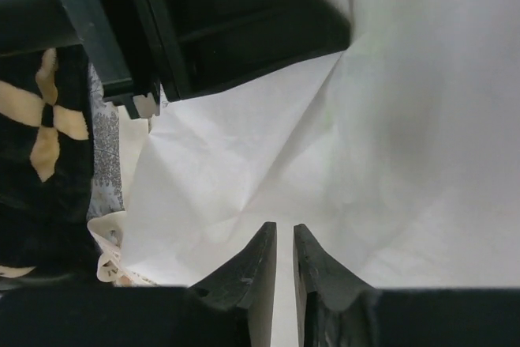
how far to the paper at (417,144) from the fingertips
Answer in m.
About 0.080 meters.
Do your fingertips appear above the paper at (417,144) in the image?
No.
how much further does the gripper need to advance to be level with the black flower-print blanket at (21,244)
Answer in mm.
100 millimeters or so.
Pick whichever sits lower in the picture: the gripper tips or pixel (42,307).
Pixel (42,307) is lower in the picture.
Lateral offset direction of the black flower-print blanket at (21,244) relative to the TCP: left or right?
Confirmed: left.
